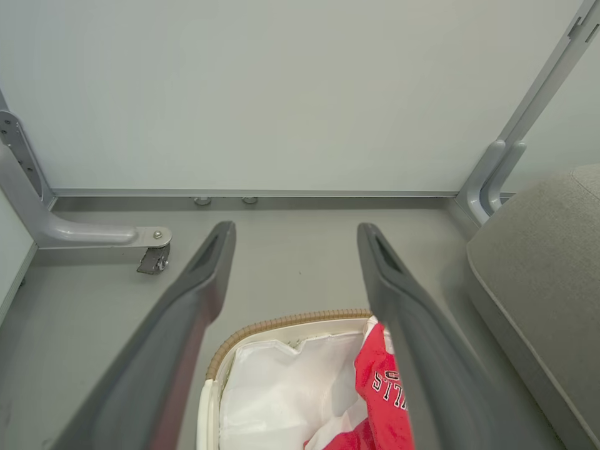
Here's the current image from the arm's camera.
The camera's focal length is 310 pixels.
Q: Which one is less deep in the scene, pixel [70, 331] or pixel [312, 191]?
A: Pixel [70, 331]
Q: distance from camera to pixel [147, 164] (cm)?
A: 54.7 centimeters
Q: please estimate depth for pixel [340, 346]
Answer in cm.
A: 42.9 centimeters
